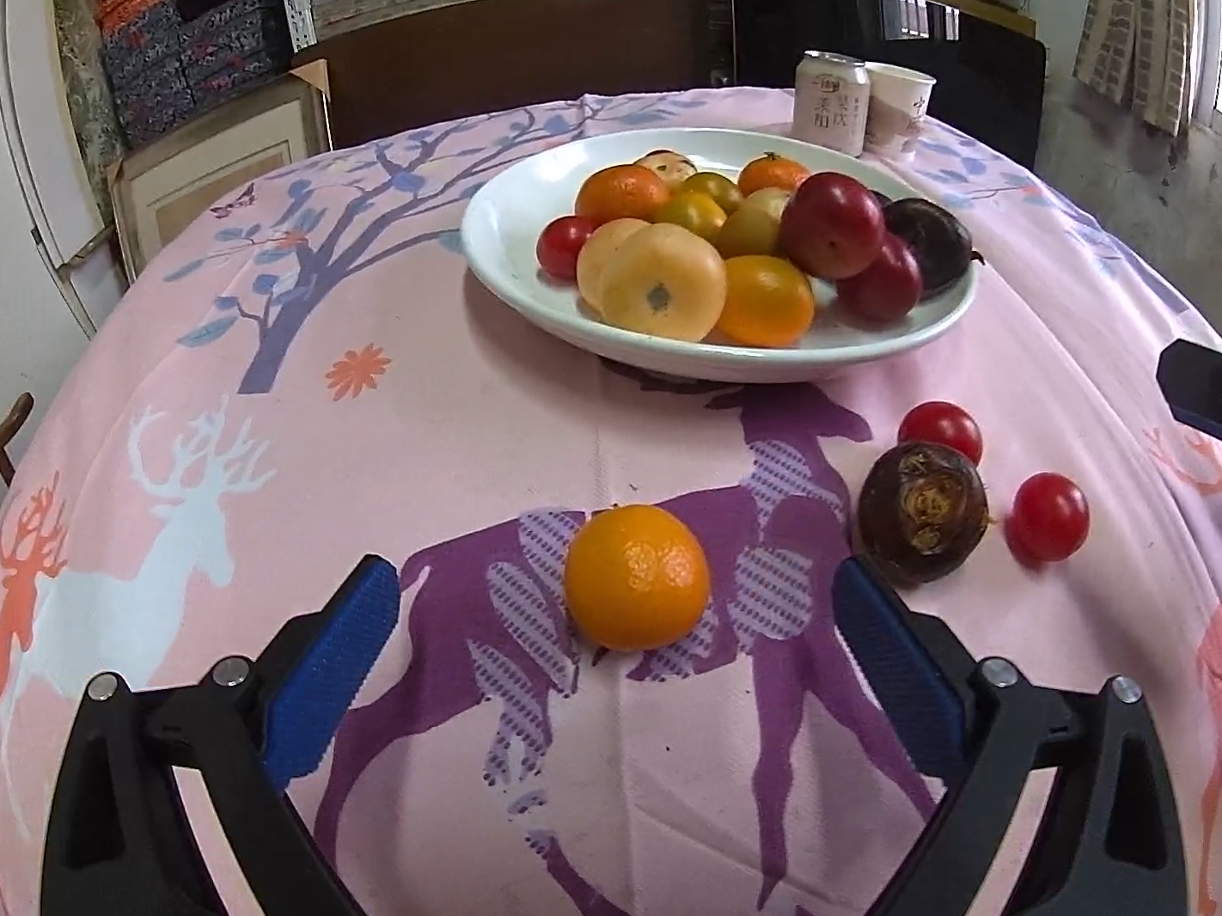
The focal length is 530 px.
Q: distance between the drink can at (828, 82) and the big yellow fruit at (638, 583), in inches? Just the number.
16.3
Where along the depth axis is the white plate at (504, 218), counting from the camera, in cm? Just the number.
25.7
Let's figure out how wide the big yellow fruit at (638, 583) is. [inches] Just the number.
1.4
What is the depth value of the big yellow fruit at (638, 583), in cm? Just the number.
11.4
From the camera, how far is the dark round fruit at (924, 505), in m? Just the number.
0.129
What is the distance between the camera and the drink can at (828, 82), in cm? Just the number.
33.8
